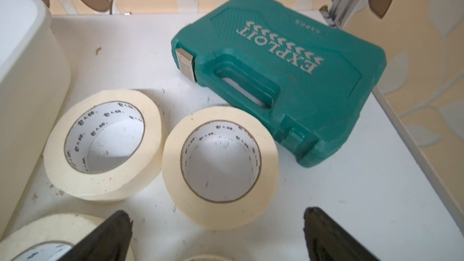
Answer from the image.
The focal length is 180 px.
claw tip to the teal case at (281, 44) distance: 225mm.
